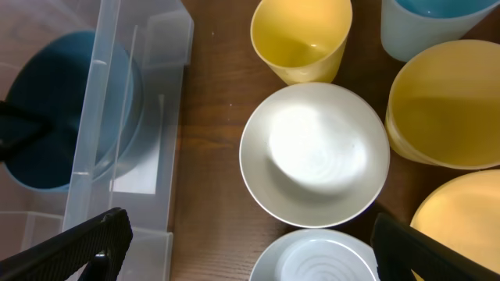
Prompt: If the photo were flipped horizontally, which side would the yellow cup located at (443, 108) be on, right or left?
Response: Left

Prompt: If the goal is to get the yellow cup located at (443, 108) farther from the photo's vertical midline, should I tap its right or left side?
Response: Left

